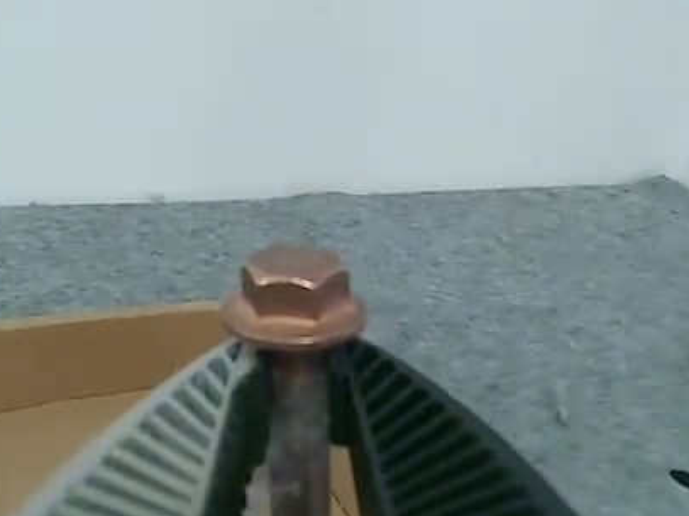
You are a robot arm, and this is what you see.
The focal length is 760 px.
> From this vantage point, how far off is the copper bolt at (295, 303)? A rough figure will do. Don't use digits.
Twelve centimetres
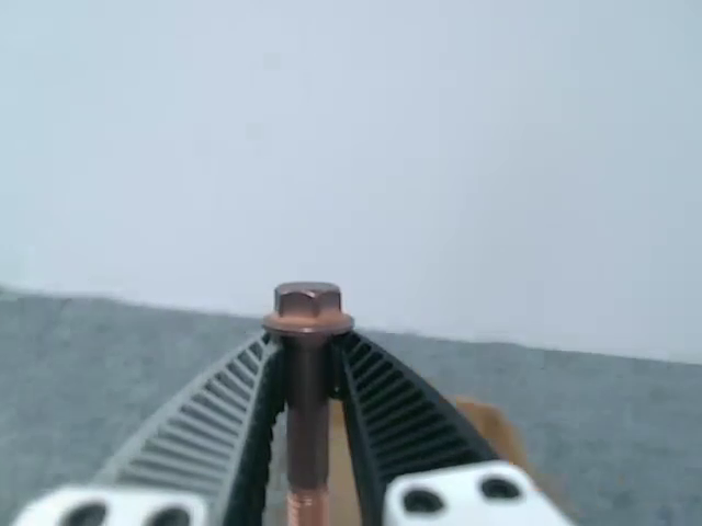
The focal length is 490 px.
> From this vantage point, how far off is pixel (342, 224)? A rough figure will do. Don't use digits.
Fifty-four centimetres
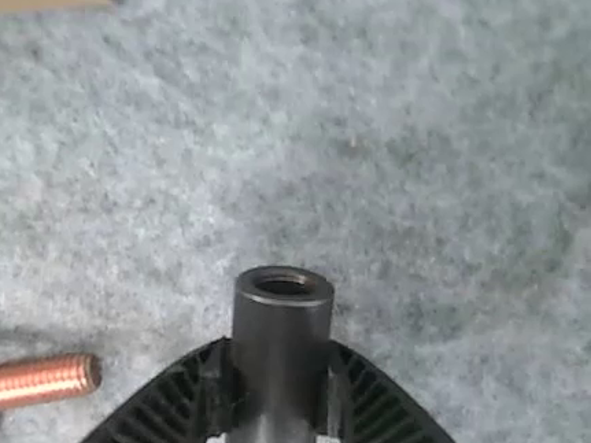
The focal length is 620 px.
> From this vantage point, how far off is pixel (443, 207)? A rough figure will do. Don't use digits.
Thirteen centimetres
